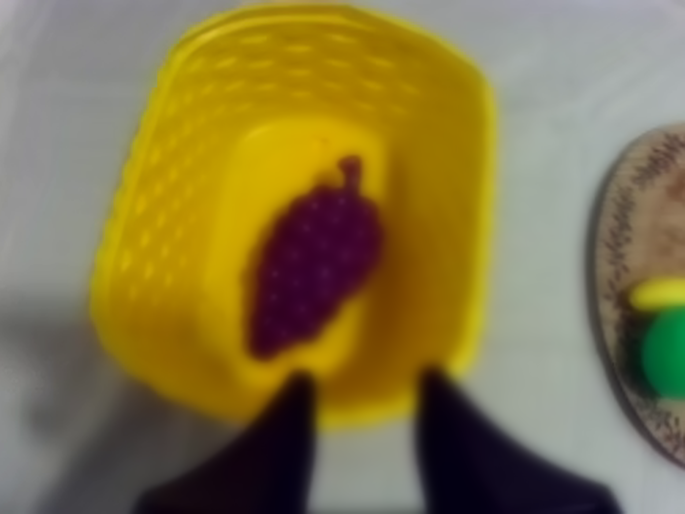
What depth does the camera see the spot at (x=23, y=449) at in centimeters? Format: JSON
{"value_cm": 32.0}
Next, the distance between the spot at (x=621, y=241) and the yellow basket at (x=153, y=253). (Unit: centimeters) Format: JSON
{"value_cm": 33.9}
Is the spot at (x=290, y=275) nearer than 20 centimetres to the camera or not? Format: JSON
{"value": false}
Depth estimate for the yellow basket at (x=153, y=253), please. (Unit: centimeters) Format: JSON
{"value_cm": 29.2}
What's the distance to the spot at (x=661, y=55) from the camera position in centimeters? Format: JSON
{"value_cm": 43.6}
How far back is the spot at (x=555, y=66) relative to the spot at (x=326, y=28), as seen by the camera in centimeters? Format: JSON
{"value_cm": 12.0}
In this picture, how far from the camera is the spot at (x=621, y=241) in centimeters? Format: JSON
{"value_cm": 37.7}
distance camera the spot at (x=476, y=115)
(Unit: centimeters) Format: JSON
{"value_cm": 28.8}
